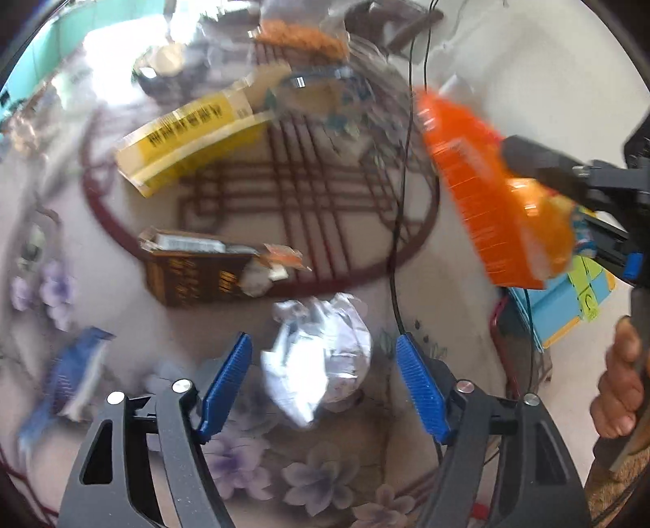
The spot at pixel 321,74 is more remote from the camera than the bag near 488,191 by 3 inches.
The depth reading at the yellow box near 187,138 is 6 inches.
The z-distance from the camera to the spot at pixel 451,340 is 9 inches.
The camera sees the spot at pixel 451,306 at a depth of 9 inches.
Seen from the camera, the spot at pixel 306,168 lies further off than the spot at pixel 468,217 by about 4 inches.
